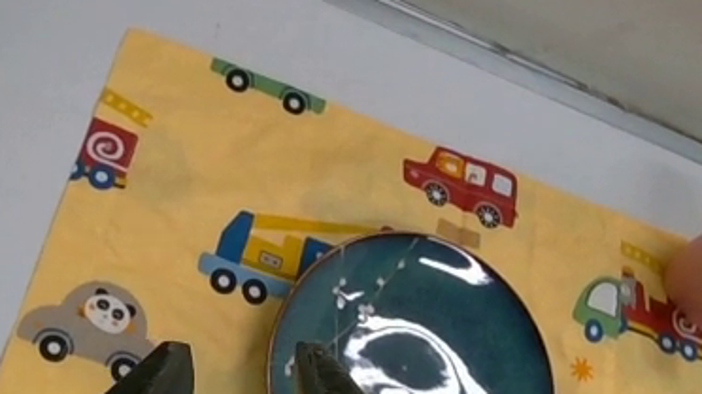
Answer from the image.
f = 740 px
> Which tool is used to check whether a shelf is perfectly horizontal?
A spirit level
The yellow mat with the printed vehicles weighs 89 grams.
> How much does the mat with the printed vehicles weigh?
89 grams
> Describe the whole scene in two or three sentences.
A glossy dark teal plate sits on a yellow mat printed with cartoon vehicles, including a red car and a grey car with a panda. The mat lies on a pale surface, and dark gripper fingers reach in from the bottom edge. Part of a rounded pinkish-orange object shows at the right edge.
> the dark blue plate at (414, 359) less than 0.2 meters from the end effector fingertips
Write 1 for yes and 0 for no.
0
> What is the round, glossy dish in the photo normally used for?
It is normally used for holding or serving food.
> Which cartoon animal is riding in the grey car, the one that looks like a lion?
The animal in the grey car is a panda, not a lion.
